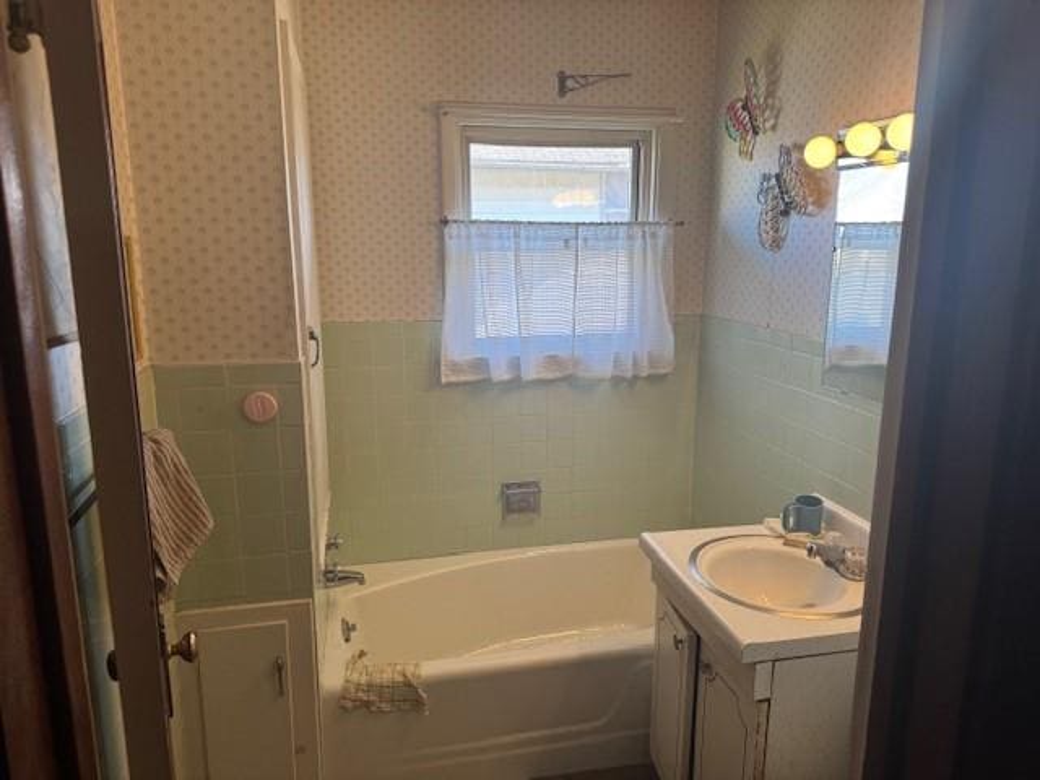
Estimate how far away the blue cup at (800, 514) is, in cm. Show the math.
Edge pixels: (781, 514), (824, 514)
Actual size: about 12.1 cm
Apparent size = 824 - 781 = 43 px
Focal length: about 710 px
Distance = focal length * actual size / apparent size = 710 * 12.1 / 43 = 199.8 cm
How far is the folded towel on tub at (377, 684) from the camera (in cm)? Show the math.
Edge pixels: (339, 695), (427, 695)
Actual size: about 26.3 cm
Apparent size = 427 - 339 = 88 px
Distance = focal length * actual size / apparent size = 710 * 26.3 / 88 = 212.2 cm
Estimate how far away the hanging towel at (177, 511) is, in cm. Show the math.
Edge pixels: (151, 429), (168, 594)
Actual size: about 29.8 cm
Apparent size = sqrt((168 - 151)^2 + (594 - 429)^2) = 166 px
Distance = focal length * actual size / apparent size = 710 * 29.8 / 166 = 127.5 cm
